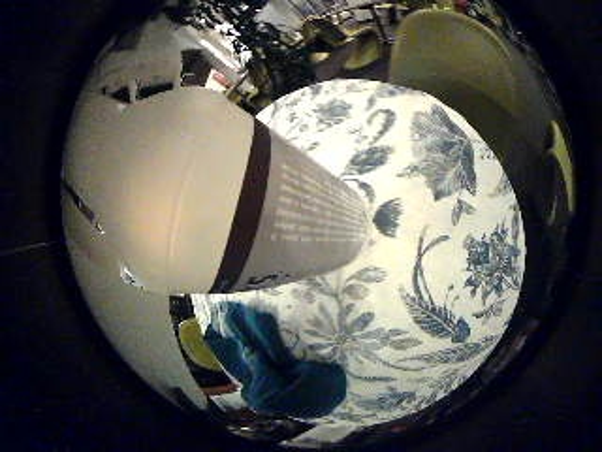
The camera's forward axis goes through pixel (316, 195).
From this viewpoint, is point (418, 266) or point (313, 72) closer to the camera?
point (418, 266)

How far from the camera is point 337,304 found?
0.13 metres

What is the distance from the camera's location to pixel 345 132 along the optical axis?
0.20m

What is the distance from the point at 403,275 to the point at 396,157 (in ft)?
0.42

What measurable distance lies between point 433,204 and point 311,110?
26.5 cm

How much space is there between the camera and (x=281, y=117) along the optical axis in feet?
1.06

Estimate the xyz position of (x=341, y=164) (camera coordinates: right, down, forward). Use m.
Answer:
(0.030, -0.034, 0.187)

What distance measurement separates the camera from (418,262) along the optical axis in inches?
4.19

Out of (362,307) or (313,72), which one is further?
(313,72)

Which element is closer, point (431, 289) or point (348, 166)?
point (431, 289)

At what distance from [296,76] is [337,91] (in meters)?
1.25

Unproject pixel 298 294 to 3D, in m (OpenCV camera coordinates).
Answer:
(-0.028, 0.137, 0.158)

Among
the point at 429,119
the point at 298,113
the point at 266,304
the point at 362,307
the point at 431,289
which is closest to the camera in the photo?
the point at 431,289

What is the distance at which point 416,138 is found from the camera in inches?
5.58

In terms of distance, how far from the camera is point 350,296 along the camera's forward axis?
0.13 meters

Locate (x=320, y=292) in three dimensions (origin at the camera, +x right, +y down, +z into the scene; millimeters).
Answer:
(2, 121, 145)

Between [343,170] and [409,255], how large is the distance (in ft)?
0.41

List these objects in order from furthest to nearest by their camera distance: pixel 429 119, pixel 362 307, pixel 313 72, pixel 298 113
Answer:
pixel 313 72 → pixel 298 113 → pixel 429 119 → pixel 362 307

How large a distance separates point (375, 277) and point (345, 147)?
6.46 inches

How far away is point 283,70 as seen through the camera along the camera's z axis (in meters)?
1.02

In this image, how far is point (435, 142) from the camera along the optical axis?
0.13m

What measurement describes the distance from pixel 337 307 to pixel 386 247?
0.287 ft

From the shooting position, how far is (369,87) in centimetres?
20.3
